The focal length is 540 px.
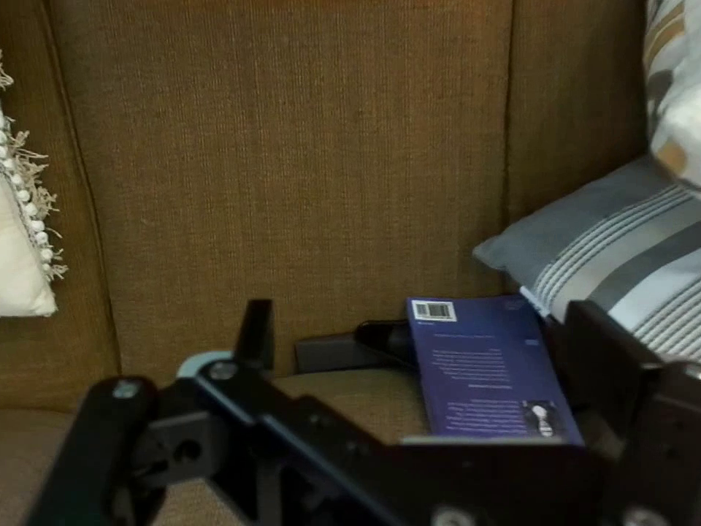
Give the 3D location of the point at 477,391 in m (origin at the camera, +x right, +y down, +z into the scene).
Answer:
(0.136, 0.139, 0.590)

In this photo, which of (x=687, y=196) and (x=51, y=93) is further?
(x=51, y=93)

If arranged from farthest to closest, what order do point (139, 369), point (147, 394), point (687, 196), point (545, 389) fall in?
1. point (139, 369)
2. point (545, 389)
3. point (687, 196)
4. point (147, 394)

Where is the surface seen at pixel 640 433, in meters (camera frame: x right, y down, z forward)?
(0.048, 0.029, 0.093)

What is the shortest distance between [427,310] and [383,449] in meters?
0.585

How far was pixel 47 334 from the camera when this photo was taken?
69.8 cm

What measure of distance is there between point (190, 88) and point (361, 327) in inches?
14.04

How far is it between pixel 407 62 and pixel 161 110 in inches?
11.61

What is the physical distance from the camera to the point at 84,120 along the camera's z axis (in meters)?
0.642

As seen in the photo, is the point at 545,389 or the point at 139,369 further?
the point at 139,369

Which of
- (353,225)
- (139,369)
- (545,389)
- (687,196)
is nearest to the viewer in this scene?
(687,196)

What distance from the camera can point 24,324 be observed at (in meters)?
0.695

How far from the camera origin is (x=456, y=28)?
1.988 ft

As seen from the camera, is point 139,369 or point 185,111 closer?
point 185,111

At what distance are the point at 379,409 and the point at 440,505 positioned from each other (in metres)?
0.527

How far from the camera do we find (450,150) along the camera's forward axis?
2.089 feet

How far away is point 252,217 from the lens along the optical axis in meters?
0.654

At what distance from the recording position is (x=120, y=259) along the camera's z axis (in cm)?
67.6

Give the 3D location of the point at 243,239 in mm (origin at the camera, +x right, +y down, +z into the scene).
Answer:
(-134, -29, 661)

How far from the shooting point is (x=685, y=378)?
0.389ft

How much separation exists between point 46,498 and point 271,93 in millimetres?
590

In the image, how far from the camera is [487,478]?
0.291 feet

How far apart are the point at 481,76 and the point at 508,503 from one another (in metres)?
0.604
